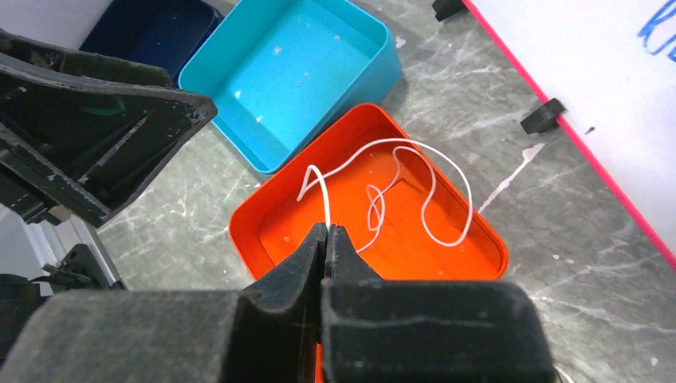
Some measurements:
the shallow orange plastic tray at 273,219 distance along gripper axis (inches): 5.3
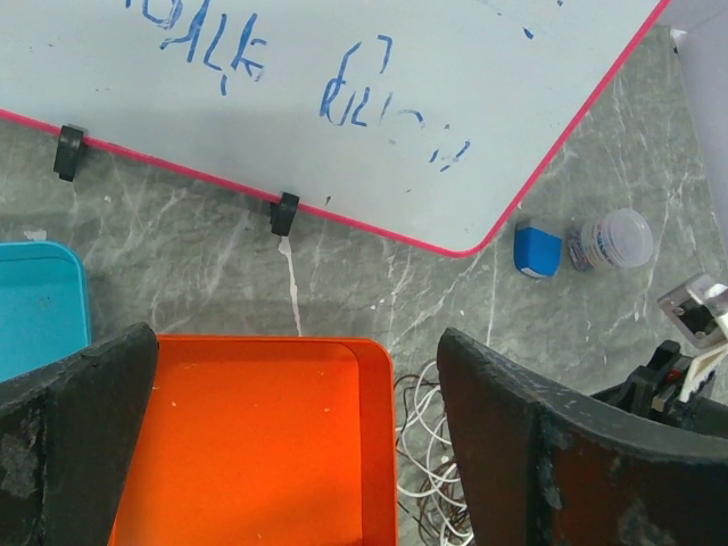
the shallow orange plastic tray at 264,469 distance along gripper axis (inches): 1.4
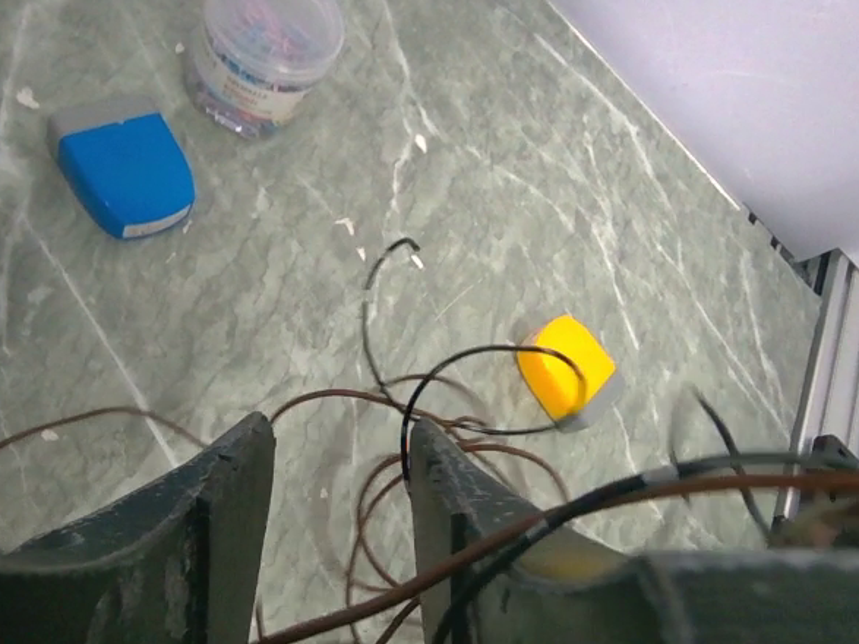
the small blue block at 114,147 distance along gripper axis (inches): 5.4
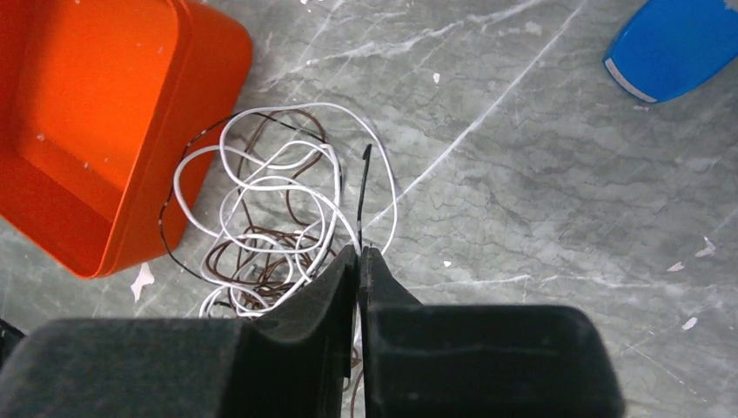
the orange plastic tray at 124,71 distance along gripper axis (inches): 6.5
